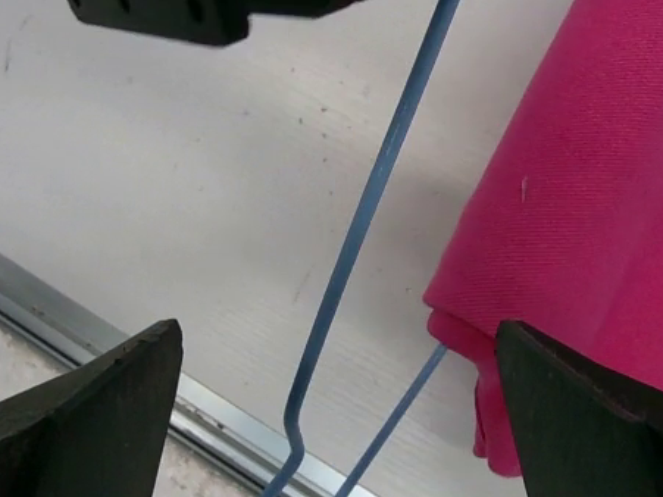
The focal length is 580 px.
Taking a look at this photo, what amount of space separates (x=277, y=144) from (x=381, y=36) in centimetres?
9.2

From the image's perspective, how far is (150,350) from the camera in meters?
0.13

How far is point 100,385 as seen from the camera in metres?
0.10

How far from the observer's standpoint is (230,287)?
0.36 metres

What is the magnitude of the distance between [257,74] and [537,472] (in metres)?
0.30

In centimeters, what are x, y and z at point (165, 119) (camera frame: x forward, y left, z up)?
(37.5, 10.7, 8.3)

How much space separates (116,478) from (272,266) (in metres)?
0.25

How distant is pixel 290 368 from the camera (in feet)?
1.14

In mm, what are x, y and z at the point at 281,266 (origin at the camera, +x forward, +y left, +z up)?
(354, 30, -11)

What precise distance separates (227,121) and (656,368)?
280mm

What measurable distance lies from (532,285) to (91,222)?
11.45 inches

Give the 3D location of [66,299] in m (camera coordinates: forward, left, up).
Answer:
(0.379, 0.173, -0.033)

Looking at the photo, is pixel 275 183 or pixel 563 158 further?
pixel 275 183

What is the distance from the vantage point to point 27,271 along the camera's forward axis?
387mm

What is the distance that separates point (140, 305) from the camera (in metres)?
0.37

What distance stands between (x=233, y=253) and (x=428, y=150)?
0.441 feet

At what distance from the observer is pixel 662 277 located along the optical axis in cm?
28.6

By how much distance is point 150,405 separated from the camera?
127 mm

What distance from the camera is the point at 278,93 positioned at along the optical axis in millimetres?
362

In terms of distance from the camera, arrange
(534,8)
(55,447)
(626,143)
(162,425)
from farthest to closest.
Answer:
(534,8), (626,143), (162,425), (55,447)

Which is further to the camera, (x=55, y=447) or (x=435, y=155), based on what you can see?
(x=435, y=155)

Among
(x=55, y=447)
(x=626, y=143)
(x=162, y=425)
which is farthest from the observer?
(x=626, y=143)

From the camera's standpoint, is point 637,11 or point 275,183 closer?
point 637,11
